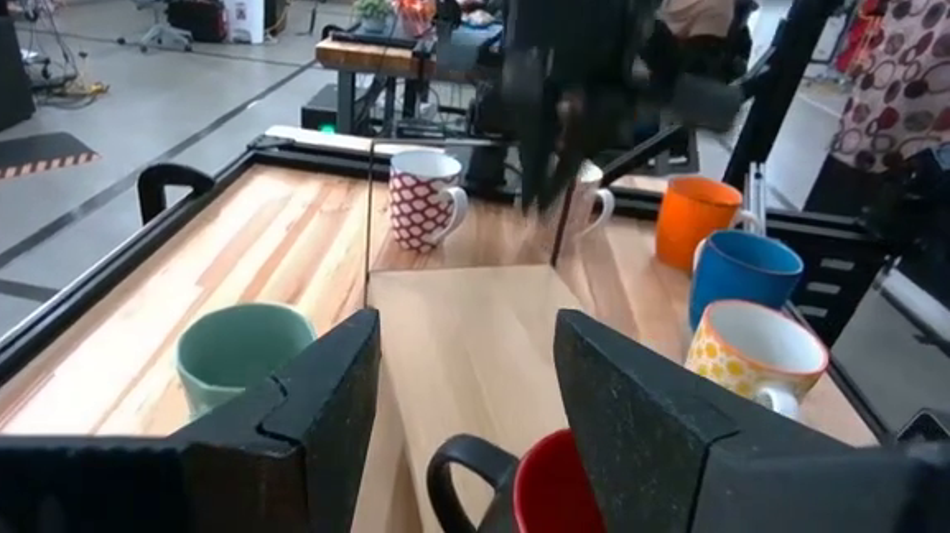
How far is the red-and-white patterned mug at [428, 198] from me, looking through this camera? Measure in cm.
Close to 61.6 cm.
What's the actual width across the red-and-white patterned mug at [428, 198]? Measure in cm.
I'd put it at 9.0 cm.
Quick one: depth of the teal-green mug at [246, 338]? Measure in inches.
Somewhere near 15.3 in.
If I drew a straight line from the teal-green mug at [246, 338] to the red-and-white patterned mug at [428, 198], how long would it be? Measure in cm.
Approximately 29.0 cm.
